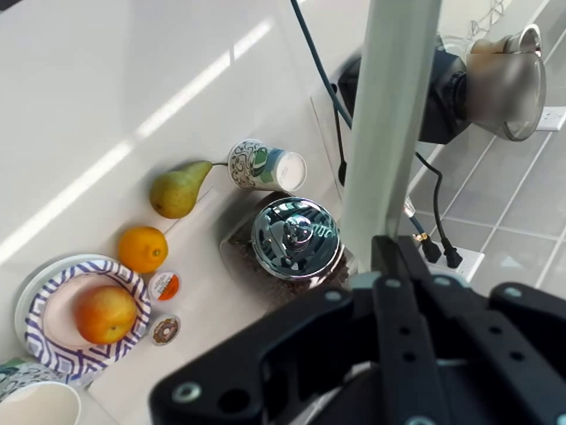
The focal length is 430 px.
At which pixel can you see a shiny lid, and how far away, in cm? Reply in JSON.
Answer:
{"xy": [295, 236], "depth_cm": 62.4}

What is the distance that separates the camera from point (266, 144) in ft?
2.511

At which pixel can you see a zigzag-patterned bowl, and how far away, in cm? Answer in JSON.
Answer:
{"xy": [84, 267], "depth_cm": 58.1}

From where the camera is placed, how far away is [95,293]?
1.948 ft

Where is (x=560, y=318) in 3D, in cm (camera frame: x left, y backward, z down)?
(-7.0, -10.3, 2.7)

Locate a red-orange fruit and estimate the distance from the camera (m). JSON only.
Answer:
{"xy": [106, 316], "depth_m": 0.582}

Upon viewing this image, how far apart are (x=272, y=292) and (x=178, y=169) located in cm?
24.1

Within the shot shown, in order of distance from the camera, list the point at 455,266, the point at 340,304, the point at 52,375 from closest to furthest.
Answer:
1. the point at 340,304
2. the point at 52,375
3. the point at 455,266

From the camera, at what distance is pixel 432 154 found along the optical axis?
2.996ft

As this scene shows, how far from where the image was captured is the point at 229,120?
2.327ft

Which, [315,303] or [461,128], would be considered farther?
[461,128]

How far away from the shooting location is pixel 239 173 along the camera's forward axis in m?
0.707

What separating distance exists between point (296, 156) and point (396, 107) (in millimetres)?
523

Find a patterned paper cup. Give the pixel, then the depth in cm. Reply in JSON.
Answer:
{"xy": [255, 166], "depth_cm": 67.9}

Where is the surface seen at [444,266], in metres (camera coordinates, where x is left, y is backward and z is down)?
(-0.269, -0.697, 0.090)

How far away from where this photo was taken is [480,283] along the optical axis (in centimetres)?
65.6

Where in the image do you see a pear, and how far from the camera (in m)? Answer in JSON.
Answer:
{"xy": [175, 195], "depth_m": 0.616}

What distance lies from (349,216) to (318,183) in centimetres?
68.2

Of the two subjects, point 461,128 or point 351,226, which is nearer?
point 351,226

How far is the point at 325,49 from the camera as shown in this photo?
811 millimetres

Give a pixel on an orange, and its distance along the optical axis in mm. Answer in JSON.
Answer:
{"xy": [142, 249], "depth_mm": 607}

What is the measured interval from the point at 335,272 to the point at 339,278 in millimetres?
14

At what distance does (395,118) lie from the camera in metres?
0.153
